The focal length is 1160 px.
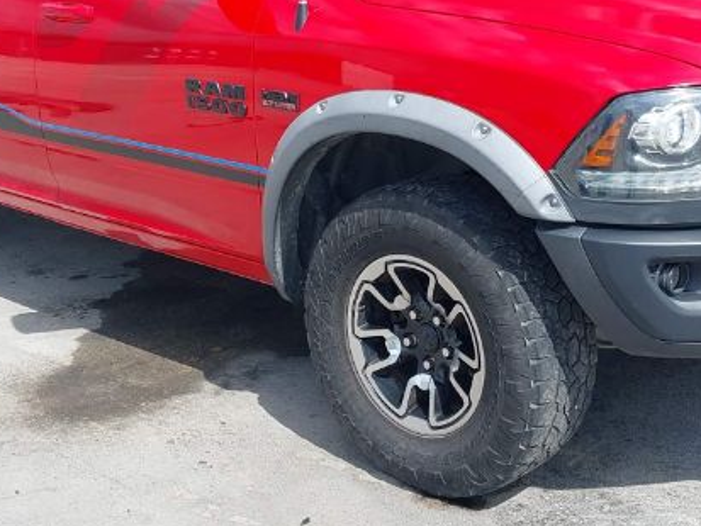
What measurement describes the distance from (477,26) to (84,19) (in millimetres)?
1533

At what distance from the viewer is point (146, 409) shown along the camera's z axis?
3.70 m

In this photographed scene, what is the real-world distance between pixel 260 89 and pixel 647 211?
1.19 metres

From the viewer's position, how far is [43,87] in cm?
394

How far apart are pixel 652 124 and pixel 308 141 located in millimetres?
966

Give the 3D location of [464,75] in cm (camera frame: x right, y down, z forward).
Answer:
(26, -44, 268)

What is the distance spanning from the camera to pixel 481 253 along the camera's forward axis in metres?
2.71

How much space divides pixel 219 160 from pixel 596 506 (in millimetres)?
1417

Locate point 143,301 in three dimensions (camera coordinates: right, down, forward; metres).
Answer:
(-0.82, 0.15, 4.69)

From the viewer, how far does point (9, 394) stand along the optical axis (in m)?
3.87

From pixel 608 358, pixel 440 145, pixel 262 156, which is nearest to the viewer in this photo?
pixel 440 145

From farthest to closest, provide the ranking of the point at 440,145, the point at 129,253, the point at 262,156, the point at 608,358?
the point at 129,253
the point at 608,358
the point at 262,156
the point at 440,145

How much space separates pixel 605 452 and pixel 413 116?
1162 millimetres

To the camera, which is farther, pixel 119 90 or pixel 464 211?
pixel 119 90

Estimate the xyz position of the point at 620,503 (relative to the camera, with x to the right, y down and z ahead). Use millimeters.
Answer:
(694, 616, 3008)

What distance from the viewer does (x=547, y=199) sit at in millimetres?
2563

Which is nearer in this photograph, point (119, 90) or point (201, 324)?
point (119, 90)

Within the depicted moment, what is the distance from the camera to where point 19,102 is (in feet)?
13.4

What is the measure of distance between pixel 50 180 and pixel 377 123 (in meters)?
1.71

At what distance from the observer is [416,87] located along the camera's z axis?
2773mm

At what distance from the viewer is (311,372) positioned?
3935 mm

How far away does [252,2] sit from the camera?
317 cm

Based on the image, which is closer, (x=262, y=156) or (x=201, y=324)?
(x=262, y=156)
